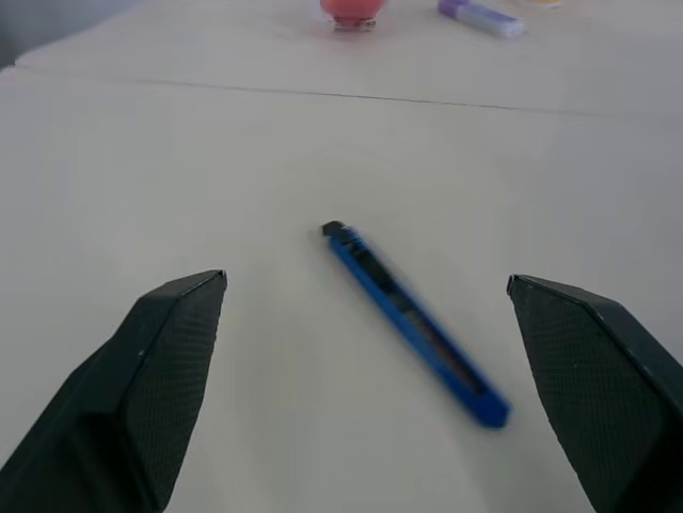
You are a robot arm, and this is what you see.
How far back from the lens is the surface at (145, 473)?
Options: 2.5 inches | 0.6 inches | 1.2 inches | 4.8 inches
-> 2.5 inches
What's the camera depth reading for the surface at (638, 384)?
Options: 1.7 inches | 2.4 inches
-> 2.4 inches
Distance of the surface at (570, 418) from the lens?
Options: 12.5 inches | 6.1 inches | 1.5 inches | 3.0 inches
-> 3.0 inches
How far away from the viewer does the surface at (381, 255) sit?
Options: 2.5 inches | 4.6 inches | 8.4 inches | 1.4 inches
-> 8.4 inches
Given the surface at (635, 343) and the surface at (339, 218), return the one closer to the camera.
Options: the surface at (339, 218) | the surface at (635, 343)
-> the surface at (635, 343)
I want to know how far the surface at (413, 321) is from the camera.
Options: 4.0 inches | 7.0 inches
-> 7.0 inches
